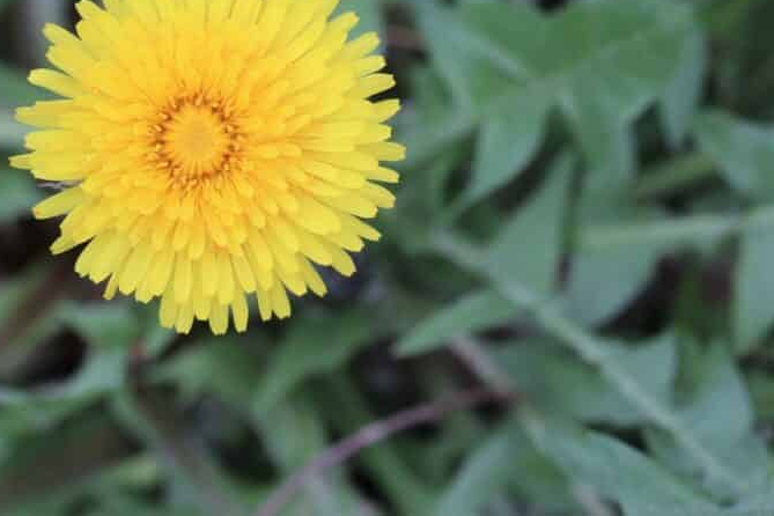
Along the camera's viewing axis, the yellow flower disc at [212, 134] is 0.19m out.
Seen from the camera, the flower center at [194, 139] lies at a depth of 0.19m.
In this image, the depth of the leaf stem at [584, 352] is roughly 0.24m.
In this image, the depth of the point at [142, 176] is roughly 0.18m.
The range from the camera to the point at [97, 16] is 0.19m.
From the lens, the point at [171, 97] is about 0.19m away.
From the viewpoint of this photo, the point at [130, 133] is 0.18m away.
